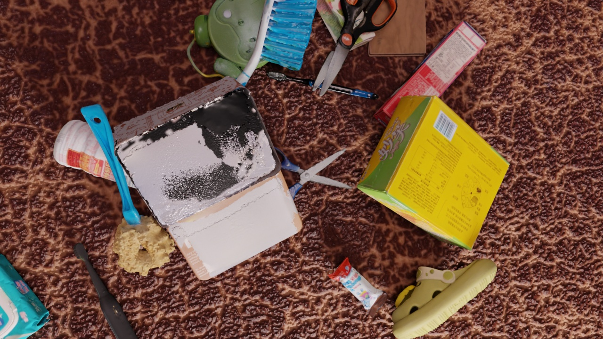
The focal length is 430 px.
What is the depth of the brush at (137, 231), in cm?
58.7
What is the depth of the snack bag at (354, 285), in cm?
68.1
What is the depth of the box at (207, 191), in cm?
58.9
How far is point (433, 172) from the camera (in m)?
0.617
